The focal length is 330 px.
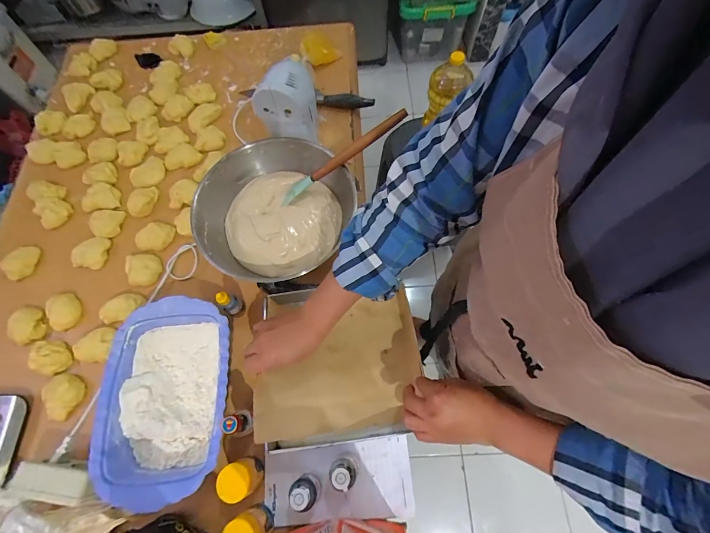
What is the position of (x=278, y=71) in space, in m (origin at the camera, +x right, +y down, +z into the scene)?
(-0.116, -0.295, 0.504)

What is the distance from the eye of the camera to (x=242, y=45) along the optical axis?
81.4 cm

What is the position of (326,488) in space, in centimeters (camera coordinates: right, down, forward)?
(-4.1, 31.5, 47.2)

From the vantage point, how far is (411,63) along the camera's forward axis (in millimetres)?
1864

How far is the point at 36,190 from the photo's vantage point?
0.662 metres

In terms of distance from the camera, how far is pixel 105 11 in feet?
5.874

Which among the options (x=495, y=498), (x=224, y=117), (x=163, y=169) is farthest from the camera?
(x=495, y=498)

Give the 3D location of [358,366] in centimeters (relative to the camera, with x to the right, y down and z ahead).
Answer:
(0.6, 15.6, 51.6)

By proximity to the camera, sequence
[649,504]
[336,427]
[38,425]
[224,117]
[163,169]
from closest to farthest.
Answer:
[649,504] < [336,427] < [38,425] < [163,169] < [224,117]

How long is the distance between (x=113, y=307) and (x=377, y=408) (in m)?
0.476

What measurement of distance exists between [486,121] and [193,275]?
1.756ft

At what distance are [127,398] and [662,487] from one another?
0.623 meters

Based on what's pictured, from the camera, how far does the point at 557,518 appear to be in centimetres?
110.6

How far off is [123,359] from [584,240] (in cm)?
59.0

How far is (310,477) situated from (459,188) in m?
0.418

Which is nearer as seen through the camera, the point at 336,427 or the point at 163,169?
the point at 336,427

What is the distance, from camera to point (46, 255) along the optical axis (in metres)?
0.633

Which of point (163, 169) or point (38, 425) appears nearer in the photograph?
point (38, 425)

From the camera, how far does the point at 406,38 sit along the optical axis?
5.825ft

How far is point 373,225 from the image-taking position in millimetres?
377

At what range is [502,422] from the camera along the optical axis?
36.9 cm

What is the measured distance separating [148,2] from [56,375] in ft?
6.404
